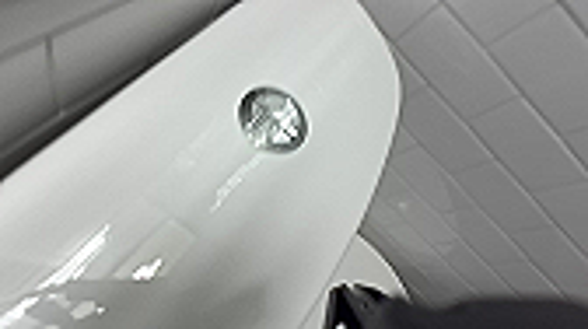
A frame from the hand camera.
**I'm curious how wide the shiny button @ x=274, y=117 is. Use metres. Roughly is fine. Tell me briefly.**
Best guess: 0.05 m.

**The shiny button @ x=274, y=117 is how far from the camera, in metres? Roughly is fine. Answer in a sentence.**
It's roughly 0.24 m from the lens.

